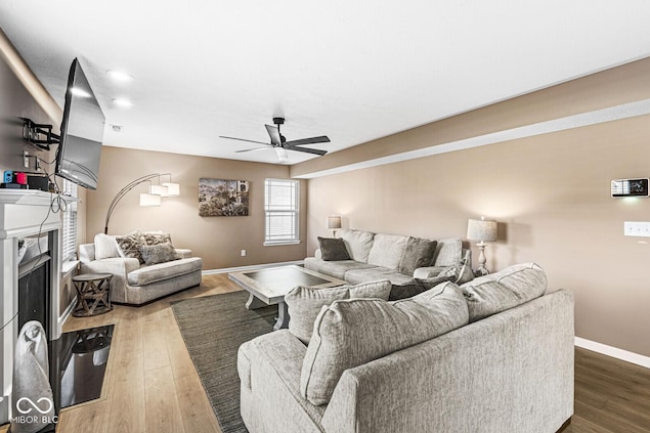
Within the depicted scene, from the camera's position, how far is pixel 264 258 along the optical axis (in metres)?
6.73

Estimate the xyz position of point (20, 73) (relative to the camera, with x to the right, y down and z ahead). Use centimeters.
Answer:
(-224, -106, 222)

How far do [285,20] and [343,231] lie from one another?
4.11 metres

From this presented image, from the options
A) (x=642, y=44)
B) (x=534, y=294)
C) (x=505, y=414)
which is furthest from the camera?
(x=642, y=44)

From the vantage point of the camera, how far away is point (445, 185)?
165 inches

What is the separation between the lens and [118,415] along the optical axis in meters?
1.90

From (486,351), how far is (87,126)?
310cm

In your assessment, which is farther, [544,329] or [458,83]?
[458,83]

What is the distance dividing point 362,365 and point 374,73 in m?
2.26

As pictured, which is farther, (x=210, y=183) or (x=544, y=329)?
(x=210, y=183)

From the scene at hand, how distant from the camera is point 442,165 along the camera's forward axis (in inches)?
167

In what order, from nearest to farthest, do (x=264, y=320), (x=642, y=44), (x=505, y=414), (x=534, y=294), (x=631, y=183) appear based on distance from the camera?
(x=505, y=414)
(x=534, y=294)
(x=642, y=44)
(x=631, y=183)
(x=264, y=320)

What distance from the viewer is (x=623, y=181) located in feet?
8.41

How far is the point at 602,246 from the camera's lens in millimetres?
2754

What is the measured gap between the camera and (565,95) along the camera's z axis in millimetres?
2604

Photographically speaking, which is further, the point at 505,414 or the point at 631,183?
the point at 631,183

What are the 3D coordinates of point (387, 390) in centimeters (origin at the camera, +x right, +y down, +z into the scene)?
(19, 54, 93)

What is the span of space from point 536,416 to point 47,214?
363 centimetres

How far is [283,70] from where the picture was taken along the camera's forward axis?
2420 millimetres

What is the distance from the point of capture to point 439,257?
3930 mm

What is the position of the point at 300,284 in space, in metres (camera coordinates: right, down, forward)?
(-0.27, 0.75, 3.35)

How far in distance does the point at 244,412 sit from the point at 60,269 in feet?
8.79

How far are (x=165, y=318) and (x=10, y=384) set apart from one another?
5.68ft
